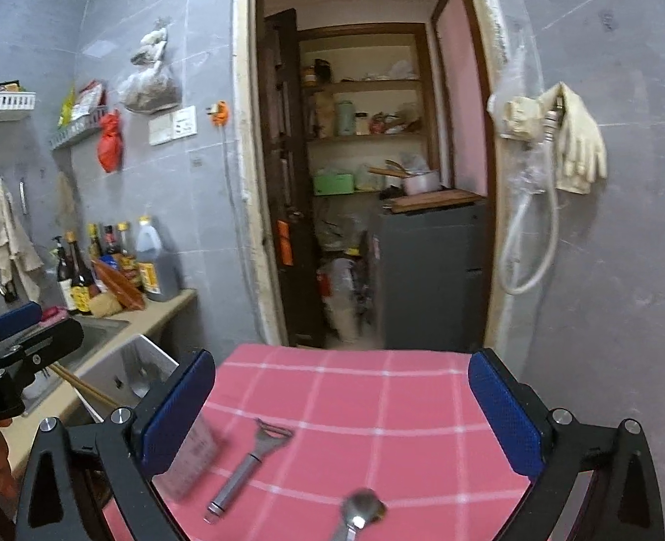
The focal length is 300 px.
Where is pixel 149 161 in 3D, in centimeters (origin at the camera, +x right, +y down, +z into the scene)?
(-56.2, -33.0, 76.0)

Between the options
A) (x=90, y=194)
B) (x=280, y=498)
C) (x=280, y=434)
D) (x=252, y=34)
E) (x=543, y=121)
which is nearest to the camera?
(x=280, y=498)

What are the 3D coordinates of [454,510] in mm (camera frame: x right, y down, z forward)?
(119, 238, 210)

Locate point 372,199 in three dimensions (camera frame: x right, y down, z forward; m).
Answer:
(0.270, -0.475, 1.993)

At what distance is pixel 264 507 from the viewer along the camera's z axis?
250mm

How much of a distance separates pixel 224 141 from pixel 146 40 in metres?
0.45

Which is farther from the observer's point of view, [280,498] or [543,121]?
[543,121]

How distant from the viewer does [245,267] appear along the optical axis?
84.6 centimetres

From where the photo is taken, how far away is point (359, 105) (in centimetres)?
186.0

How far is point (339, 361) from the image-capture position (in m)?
0.48

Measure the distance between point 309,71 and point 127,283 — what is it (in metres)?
1.74

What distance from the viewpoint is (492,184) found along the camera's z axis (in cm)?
78.5

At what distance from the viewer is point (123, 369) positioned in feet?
0.90

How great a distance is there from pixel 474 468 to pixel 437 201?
1.02m

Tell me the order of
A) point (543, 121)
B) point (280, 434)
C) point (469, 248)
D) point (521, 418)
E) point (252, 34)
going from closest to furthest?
1. point (521, 418)
2. point (280, 434)
3. point (543, 121)
4. point (252, 34)
5. point (469, 248)

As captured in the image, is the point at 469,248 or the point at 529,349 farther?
the point at 469,248

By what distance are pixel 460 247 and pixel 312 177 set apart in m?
1.12

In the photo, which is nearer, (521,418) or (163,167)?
(521,418)

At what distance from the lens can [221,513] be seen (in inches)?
9.15

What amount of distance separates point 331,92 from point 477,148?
1.12 metres

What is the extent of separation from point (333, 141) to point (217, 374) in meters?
1.82

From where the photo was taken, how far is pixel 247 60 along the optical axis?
0.66 meters

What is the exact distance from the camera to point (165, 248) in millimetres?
845
